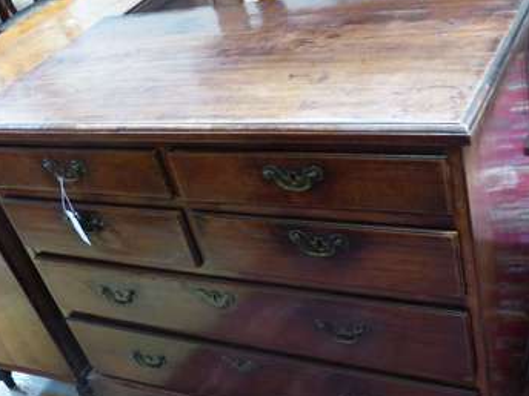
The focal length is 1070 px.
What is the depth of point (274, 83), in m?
1.912
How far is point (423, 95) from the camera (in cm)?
175.0
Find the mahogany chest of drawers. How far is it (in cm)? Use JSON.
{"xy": [297, 215], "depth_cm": 190.1}
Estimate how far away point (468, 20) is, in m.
1.921
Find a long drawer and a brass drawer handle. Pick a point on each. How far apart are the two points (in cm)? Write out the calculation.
Long drawer: pixel (272, 318), depth ≈ 211.9 cm
Brass drawer handle: pixel (294, 177), depth ≈ 183.8 cm
Gap in the image plane ≈ 26.4 cm
Depth gap = 211.9 - 183.8 = 28.1 cm
Straight-line distance = √(gap in the image plane² + depth gap²) = √(26.4² + 28.1²) = 38.6 cm
